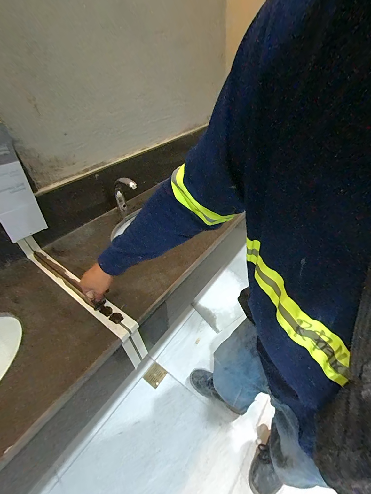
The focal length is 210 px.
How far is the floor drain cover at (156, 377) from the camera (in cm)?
122.0
